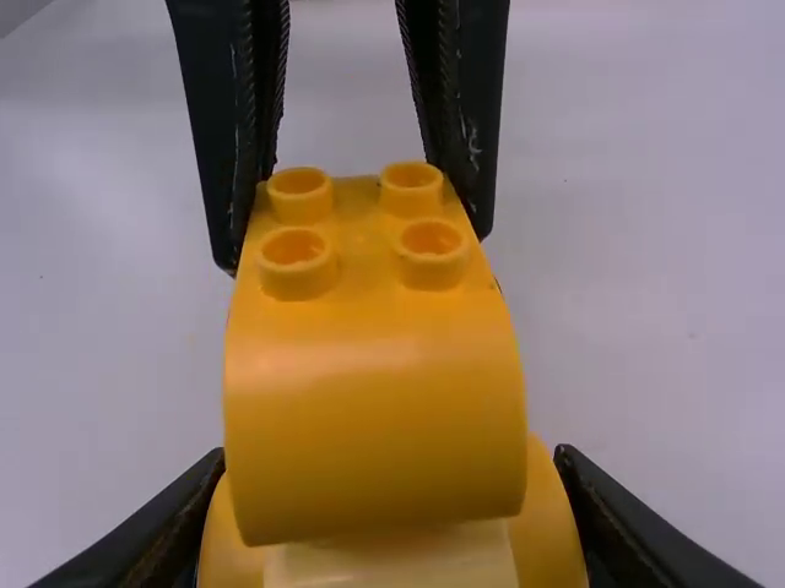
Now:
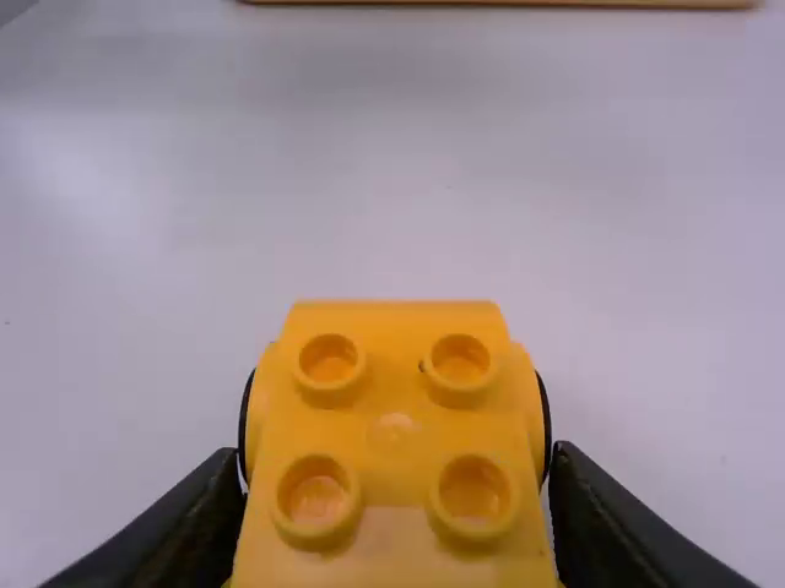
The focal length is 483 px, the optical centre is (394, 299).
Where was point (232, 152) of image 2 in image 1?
hidden
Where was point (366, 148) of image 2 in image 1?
[353, 115]
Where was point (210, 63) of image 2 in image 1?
hidden
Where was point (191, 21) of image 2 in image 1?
hidden
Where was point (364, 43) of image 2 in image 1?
[345, 27]
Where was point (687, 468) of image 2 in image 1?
[658, 346]
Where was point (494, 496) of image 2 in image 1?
moved
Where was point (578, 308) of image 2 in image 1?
[555, 228]
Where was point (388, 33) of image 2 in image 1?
[367, 17]
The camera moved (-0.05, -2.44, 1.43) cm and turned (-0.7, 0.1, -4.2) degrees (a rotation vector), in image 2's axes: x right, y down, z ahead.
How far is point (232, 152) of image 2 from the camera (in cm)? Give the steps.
In image 1: hidden, so can't triangulate
Depth by eye ≈ 20.6 cm
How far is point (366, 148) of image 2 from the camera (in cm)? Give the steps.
In image 1: (353, 115)
Lens distortion: small
With the camera's turn undone = (353, 115) rotated by (0.7, -0.1, 4.2) degrees = (366, 106)
Shift in y = 106 - 148 = -42 px
Pixels from centre = 106 - 299 = -193 px
Depth = (focal length × move down - pixels from centre × move ahead) / shift = (483 × (-2.44) - (-193) × 1.43) / (-42) = (-1178.52 - (-275.99)) / (-42) = -902.53 / (-42) = 21.5 cm
